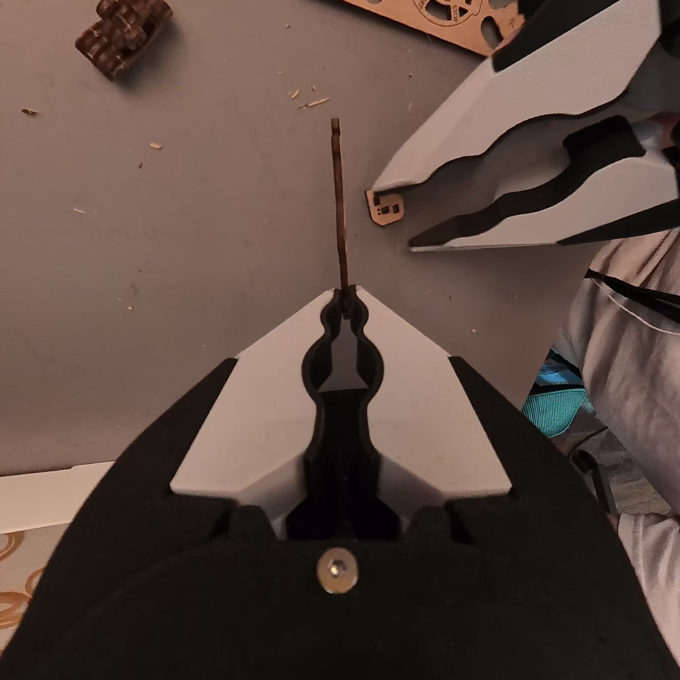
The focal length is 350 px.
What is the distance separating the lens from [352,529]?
0.264 metres

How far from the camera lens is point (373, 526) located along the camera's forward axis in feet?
0.886

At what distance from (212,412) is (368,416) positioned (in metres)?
0.035

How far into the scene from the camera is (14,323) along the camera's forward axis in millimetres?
151

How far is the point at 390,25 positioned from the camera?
0.468 feet

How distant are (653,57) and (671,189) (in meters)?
0.045

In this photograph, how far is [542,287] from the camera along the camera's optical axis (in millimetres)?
242

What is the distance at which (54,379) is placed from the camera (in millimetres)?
167

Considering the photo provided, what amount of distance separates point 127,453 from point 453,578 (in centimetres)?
6.3

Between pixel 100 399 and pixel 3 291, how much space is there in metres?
0.062

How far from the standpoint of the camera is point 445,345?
238 mm

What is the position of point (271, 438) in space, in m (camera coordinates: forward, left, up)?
(0.075, 0.014, -0.020)

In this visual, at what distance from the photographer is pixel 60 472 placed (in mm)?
179

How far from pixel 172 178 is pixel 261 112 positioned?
0.151 ft

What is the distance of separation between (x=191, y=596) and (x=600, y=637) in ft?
0.174

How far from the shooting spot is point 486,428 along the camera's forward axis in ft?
0.249

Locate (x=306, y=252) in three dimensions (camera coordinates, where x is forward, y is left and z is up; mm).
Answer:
(178, 17, 44)

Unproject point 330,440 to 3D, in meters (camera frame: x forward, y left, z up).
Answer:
(0.219, 0.006, -0.060)
